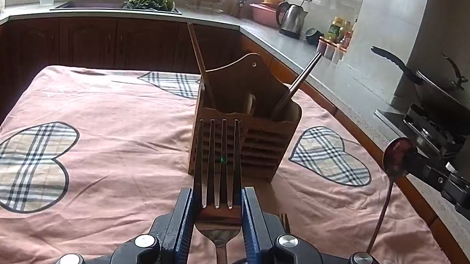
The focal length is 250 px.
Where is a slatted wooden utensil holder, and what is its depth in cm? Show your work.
Position in the image: (264, 138)
Endpoints: (195, 109), (298, 123)
Apparent span = sqrt((298 - 195)^2 + (123 - 109)^2) = 104 px
Physical span ≈ 14.8 cm
Distance from the camera = focal length * physical span / apparent span = 250 * 14.8 / 104 = 35.6 cm
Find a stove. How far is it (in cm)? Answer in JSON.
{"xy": [413, 123], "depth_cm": 64.0}
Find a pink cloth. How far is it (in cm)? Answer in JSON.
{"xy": [126, 164], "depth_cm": 37.0}
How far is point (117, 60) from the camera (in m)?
1.364
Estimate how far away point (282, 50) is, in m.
1.070
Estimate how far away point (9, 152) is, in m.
0.313
